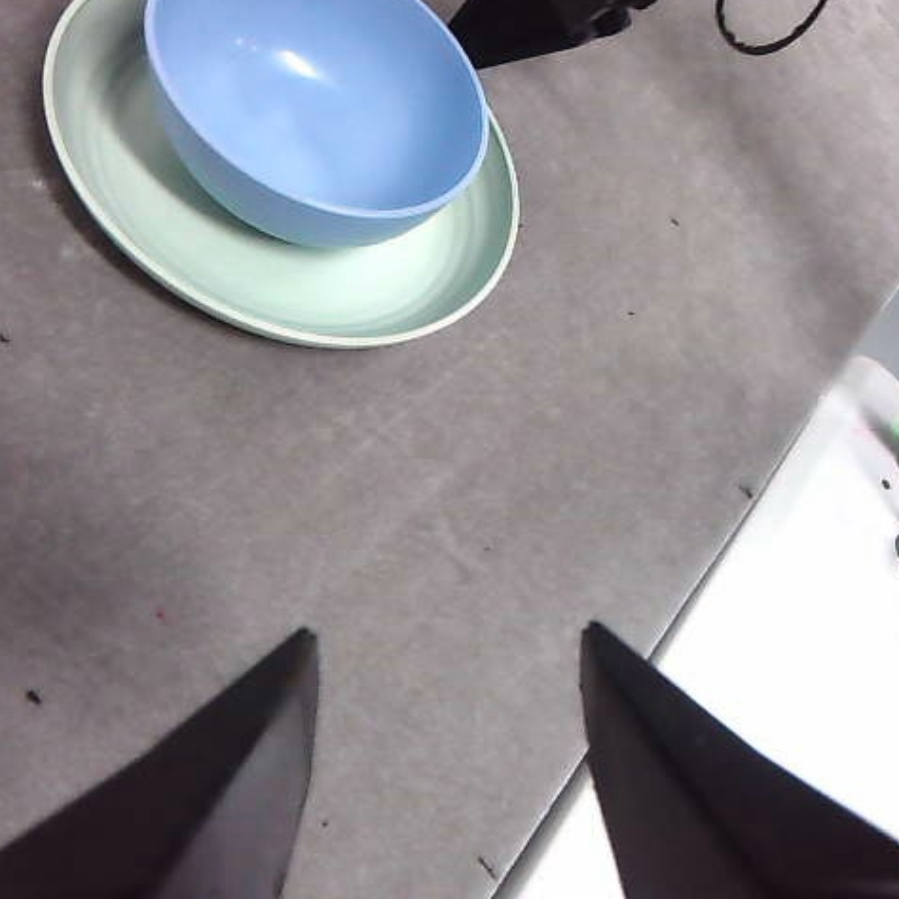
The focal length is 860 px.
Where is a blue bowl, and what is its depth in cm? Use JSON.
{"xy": [327, 112], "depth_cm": 39.7}
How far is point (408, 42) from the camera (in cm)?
38.6
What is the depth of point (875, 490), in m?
0.47
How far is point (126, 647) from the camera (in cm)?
27.7
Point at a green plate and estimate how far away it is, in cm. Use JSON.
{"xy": [397, 291], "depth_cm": 37.5}
